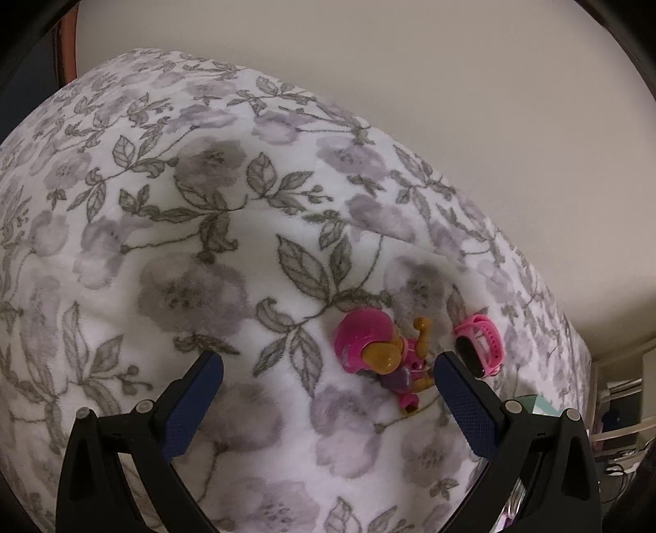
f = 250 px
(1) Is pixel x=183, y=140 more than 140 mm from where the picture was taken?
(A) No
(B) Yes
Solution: B
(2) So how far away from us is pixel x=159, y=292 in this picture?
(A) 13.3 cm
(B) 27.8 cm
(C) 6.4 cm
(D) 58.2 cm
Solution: A
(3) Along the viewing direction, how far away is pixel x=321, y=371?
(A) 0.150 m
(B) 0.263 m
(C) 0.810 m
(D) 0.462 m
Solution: A
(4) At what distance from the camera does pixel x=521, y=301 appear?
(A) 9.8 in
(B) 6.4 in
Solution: A
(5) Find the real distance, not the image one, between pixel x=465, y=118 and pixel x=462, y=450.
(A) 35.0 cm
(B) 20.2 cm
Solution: A
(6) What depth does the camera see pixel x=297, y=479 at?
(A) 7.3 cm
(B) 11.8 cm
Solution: B
